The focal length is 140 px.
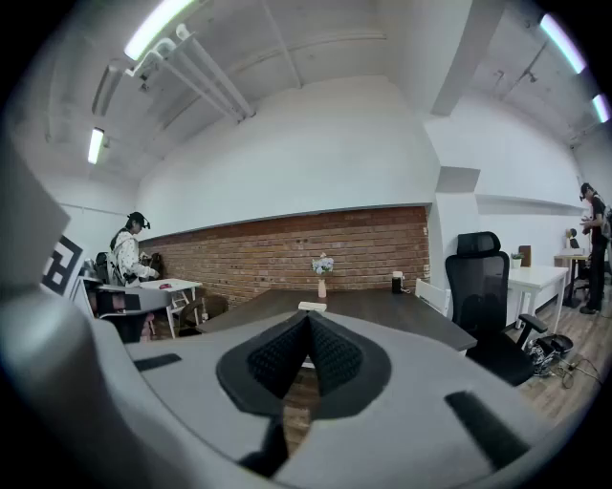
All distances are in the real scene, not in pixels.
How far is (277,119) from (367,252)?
5.414 ft

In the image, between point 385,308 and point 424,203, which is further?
point 424,203

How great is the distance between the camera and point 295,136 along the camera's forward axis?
121.8cm

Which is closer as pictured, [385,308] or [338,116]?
[385,308]

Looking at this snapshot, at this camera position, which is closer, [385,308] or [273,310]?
[385,308]

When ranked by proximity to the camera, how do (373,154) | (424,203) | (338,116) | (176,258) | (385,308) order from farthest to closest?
(176,258) > (338,116) > (373,154) > (424,203) > (385,308)

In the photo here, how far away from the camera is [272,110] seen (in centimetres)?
133.1

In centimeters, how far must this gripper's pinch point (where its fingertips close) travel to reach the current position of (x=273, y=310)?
83.3

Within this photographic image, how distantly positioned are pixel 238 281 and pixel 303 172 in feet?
4.222

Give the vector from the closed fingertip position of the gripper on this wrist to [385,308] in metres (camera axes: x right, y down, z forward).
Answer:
(0.462, 0.345, 0.620)

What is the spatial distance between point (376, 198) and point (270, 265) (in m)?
1.102

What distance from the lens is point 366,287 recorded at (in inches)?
43.88

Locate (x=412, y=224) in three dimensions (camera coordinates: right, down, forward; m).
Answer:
(0.881, -0.121, 1.045)

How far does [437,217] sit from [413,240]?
10.57 inches

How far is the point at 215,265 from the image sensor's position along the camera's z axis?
5.084ft

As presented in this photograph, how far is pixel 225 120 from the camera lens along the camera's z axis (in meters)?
1.543

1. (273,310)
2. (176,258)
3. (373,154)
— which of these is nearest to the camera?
(273,310)

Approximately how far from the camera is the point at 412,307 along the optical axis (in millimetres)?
670

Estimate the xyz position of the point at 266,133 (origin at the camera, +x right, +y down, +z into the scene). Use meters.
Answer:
(-0.440, -1.147, 1.316)

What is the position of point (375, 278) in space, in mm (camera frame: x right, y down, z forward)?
(563, 323, 1103)

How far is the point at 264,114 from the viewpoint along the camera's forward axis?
4.446ft

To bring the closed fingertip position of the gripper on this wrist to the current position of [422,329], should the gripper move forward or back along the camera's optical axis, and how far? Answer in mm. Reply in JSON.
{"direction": "forward", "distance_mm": 349}

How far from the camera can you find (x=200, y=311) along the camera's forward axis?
1349 millimetres

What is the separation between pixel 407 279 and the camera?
1028mm

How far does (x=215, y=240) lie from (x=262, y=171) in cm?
99.2

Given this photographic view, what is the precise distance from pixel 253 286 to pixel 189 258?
1177 mm

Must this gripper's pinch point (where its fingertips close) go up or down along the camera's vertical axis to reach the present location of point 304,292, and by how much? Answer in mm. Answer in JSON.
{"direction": "down", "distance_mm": 401}
